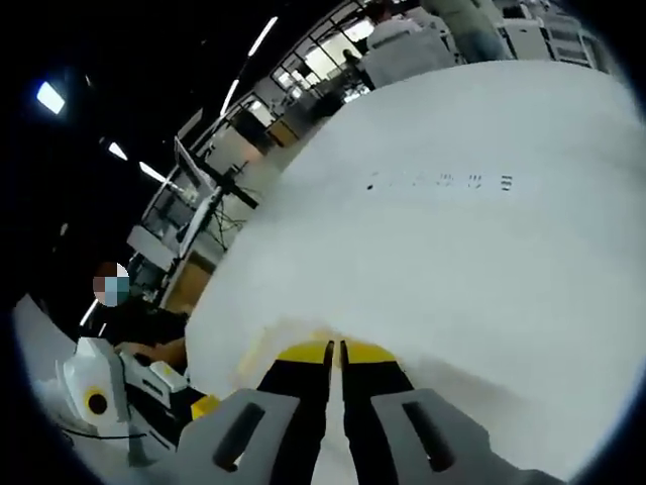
Q1. Who is nearer to the camera, point (275, 109) or point (443, 257)?
A1. Point (443, 257)

Q2. I'd like the distance from the camera to point (236, 156).
A2. About 5.43m

Q3. which of point (211, 130) and point (292, 190) does the camera see from farther away
A3. Point (211, 130)

Q4. Roughly how far is point (275, 109) from point (236, 156) in the actual scene?
A4. About 1.79m

Q5. what depth is point (232, 87) at
A5. About 4.42m

